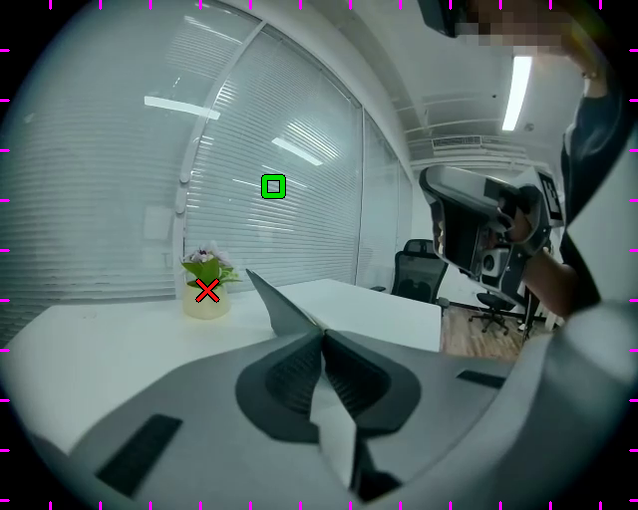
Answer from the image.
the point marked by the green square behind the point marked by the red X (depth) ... 30 centimetres.
